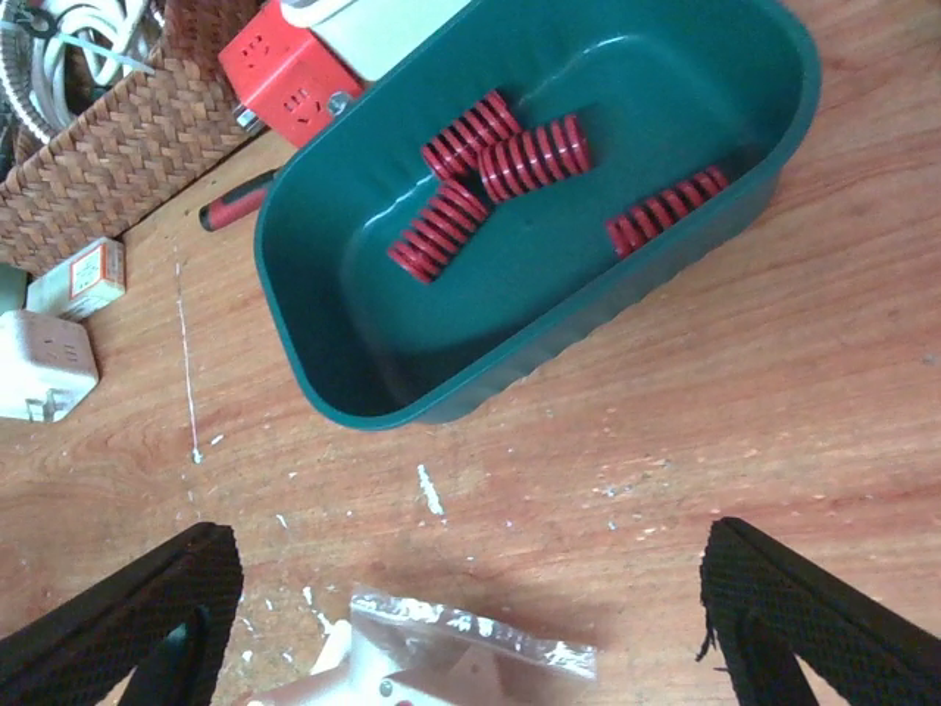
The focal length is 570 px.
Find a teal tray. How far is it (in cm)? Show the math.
Position in the image: (674, 84)
Endpoints: (435, 34), (621, 310)
Span in pixels = √((621 - 435)² + (310 - 34)²) = 333 px
Actual span ≈ 16.2 cm
Depth = focal length · actual span / span in pixels = 570 · 16.2 / 333 = 27.7 cm
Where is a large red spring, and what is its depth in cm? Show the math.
Position in the image: (655, 214)
Endpoints: (613, 241), (724, 174)
Span in pixels = √((724 - 613)² + (241 - 174)²) = 130 px
Actual span ≈ 5.1 cm
Depth = focal length · actual span / span in pixels = 570 · 5.1 / 130 = 22.4 cm
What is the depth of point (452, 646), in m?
0.251
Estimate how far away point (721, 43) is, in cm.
24.7
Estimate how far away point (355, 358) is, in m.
0.307
